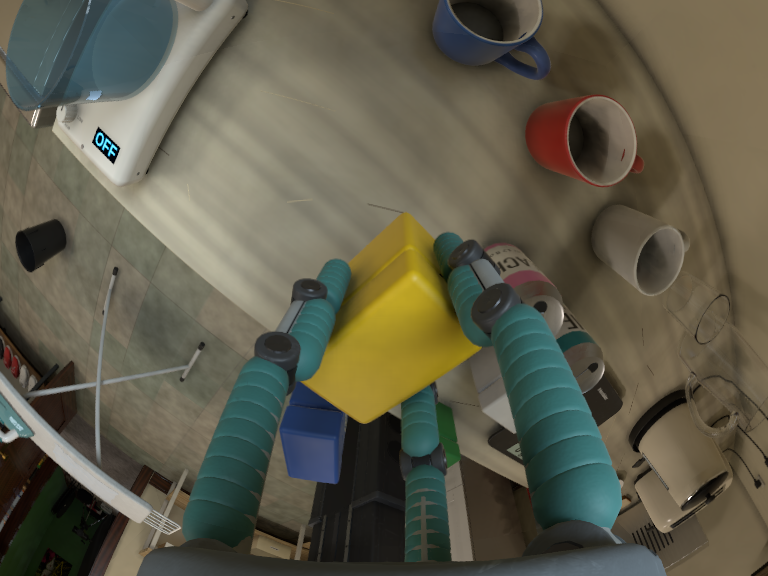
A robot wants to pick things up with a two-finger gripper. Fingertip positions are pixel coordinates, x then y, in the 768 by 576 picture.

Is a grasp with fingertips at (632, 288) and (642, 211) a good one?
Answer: Yes

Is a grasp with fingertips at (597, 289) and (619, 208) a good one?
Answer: No

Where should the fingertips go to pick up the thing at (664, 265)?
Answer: [[626, 286], [660, 215]]

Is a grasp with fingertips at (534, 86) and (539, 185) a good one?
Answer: No

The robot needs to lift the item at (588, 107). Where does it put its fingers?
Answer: [[583, 91], [583, 186]]

